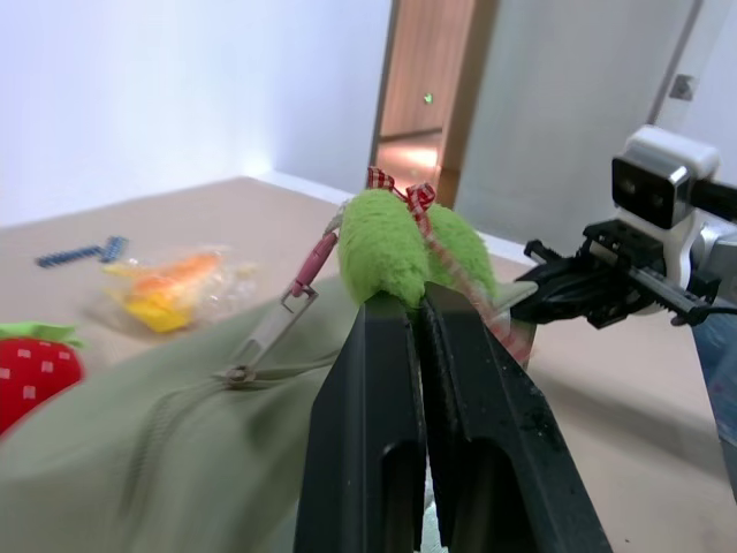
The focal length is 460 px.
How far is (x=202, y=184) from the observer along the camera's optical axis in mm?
826

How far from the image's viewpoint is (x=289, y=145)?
1.00 m

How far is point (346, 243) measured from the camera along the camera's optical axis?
0.349ft

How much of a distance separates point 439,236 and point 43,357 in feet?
0.95

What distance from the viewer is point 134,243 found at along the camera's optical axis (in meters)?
0.57

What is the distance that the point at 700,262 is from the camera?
281 mm

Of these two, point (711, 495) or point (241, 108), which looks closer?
point (711, 495)

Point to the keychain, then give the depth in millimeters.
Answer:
(403,248), 96 millimeters

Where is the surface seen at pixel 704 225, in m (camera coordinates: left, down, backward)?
(-0.203, -0.030, -0.274)

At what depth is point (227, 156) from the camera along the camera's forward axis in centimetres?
85.5

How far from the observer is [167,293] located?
1.282ft

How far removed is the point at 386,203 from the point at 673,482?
35.2 centimetres

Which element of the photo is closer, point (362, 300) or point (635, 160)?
point (362, 300)

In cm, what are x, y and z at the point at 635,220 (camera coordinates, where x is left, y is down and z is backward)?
(-16.2, -3.3, -27.5)

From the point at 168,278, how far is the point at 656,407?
457mm

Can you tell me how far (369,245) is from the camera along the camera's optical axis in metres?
0.10

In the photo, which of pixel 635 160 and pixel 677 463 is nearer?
pixel 635 160

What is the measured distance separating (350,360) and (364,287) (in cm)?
2.7
